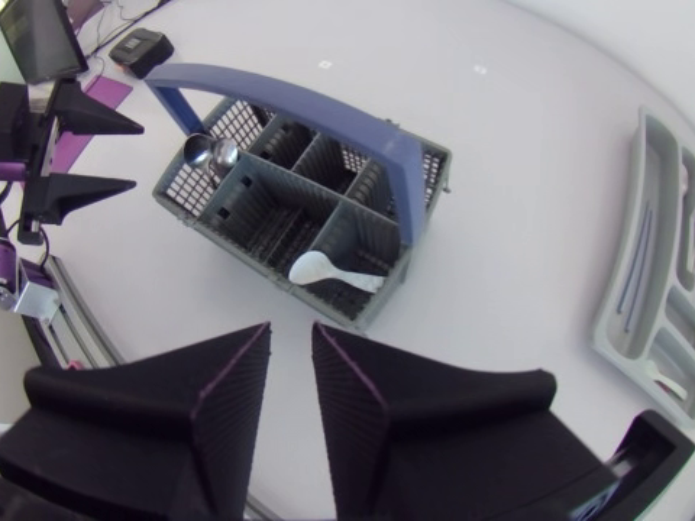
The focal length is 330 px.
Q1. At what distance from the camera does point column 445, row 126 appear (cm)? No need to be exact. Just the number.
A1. 38

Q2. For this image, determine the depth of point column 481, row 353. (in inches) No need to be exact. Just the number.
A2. 12

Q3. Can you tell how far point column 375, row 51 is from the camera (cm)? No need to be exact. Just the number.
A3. 43

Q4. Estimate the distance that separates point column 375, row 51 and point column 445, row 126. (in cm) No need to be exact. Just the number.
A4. 18

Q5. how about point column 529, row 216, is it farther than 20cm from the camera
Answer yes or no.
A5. yes

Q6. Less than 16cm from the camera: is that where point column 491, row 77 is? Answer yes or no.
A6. no

